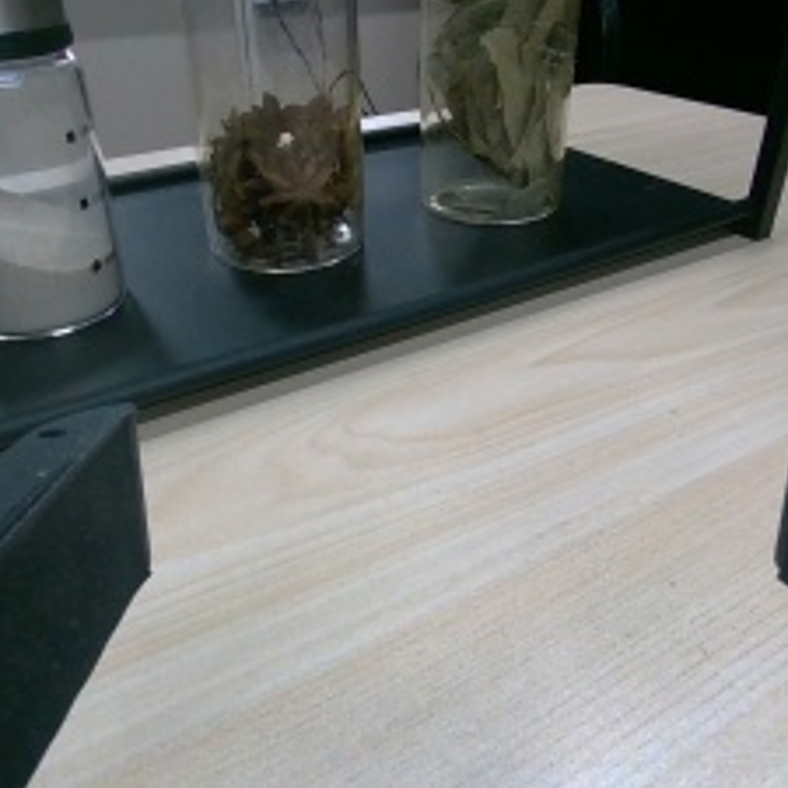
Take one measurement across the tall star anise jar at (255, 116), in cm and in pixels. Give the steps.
Actual size ≈ 5.9 cm
Endpoints: (199, 118), (360, 113)
Apparent size = √((360 - 199)² + (118 - 113)²) = 161 px
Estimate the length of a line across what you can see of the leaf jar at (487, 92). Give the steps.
Actual size ≈ 6.2 cm
Endpoints: (422, 92), (569, 92)
Apparent size = 569 - 422 = 147 px
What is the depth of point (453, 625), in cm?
16.2
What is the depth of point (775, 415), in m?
0.228
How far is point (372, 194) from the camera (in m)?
0.374
